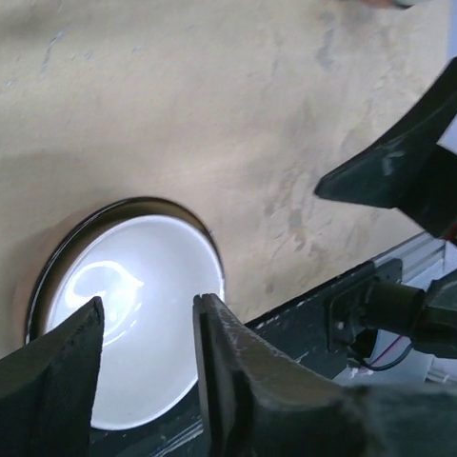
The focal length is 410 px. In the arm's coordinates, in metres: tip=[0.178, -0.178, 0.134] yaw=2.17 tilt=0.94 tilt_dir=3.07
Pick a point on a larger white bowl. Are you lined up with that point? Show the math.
Larger white bowl: pixel (147, 266)
Going straight down, the gripper lands at: (78, 270)
Gap right in the image ~ 0.061 m
Gap up in the image ~ -0.012 m
Image right, in the arm's axes = (cos(yaw), sin(yaw)) = (cos(2.17), sin(2.17)) = (-0.564, 0.826)
Image up, in the arm's axes = (-sin(yaw), cos(yaw)) = (-0.826, -0.564)
Move = gap right * image right + gap up * image up = 0.061 * (-0.564, 0.826) + (-0.012) * (-0.826, -0.564) = (-0.024, 0.057) m
Goal = tip + move = (0.178, -0.178) + (-0.024, 0.057) = (0.154, -0.121) m
Distance to move = sqrt((-0.024)**2 + 0.057**2) = 0.062 m
Lined up (within 0.02 m)? 0.062 >= 0.02, so no
